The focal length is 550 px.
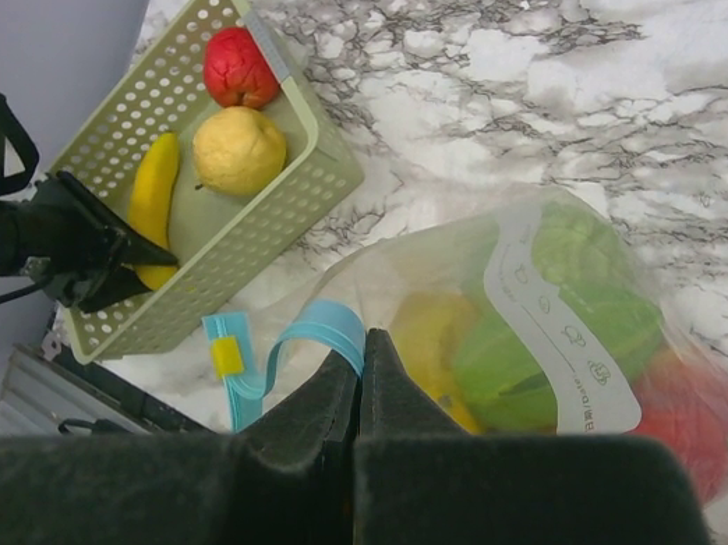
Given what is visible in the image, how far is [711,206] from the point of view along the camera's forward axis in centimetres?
31.4

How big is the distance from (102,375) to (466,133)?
0.459 metres

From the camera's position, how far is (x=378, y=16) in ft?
1.527

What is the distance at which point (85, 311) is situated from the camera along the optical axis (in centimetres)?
47.2

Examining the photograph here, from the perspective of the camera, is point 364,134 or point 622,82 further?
point 364,134

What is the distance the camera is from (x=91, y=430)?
0.584 metres

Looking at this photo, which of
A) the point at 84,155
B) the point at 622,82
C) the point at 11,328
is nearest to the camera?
the point at 622,82

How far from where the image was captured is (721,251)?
0.308 meters

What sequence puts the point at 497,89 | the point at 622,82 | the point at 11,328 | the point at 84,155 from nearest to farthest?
the point at 622,82 < the point at 497,89 < the point at 84,155 < the point at 11,328

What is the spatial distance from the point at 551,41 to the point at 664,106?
9.4 cm

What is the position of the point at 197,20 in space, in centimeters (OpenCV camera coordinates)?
(-14.4, -21.9, 47.8)

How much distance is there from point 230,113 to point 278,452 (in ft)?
1.341

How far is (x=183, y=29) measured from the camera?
0.481m

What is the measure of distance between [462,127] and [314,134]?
114mm

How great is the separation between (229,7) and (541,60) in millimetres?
274

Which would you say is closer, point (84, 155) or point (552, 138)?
point (552, 138)

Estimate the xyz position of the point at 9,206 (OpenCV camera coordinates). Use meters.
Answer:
(-0.250, -0.046, 0.394)

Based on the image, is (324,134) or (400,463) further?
(324,134)

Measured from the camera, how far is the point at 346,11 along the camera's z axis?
48.4 cm

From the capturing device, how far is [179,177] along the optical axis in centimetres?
56.3

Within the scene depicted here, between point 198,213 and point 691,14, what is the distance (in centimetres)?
43.5

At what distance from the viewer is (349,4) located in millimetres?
484

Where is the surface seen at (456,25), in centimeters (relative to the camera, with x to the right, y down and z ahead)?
(7.3, -19.4, 42.3)
